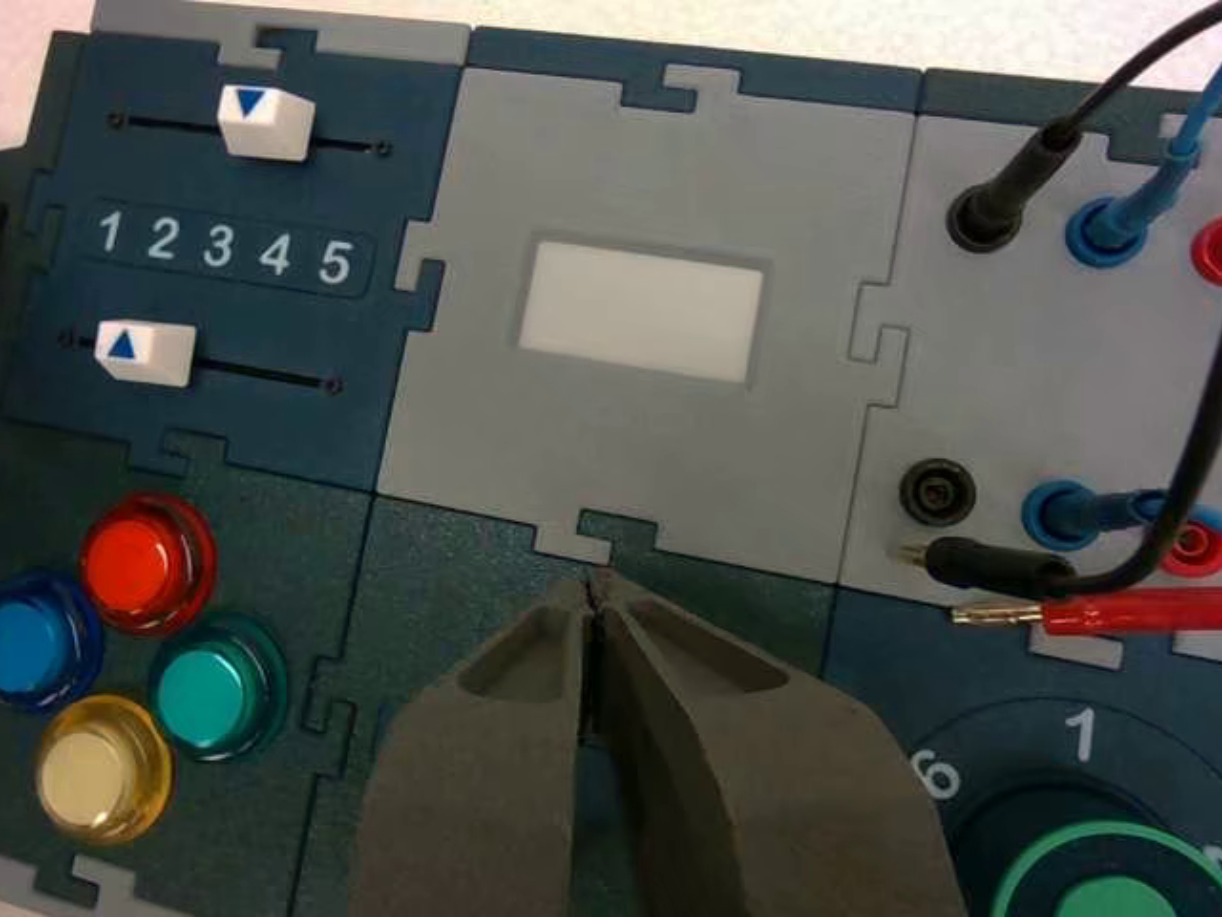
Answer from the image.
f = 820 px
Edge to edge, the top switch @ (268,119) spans 0.02 m.
